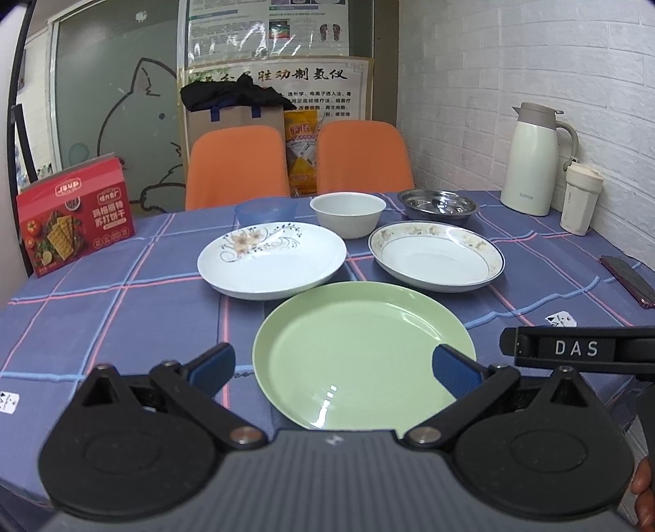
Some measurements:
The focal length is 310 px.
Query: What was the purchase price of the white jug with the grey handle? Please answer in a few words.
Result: The photo cannot show its price.
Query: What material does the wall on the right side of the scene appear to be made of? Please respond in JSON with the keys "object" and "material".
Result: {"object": "wall", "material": "white-painted brick or brick-patterned panelling"}
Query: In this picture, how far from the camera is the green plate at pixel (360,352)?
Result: 255 millimeters.
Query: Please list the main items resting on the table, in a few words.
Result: Plates, bowls, red box, jug, white cup, dark handheld object.
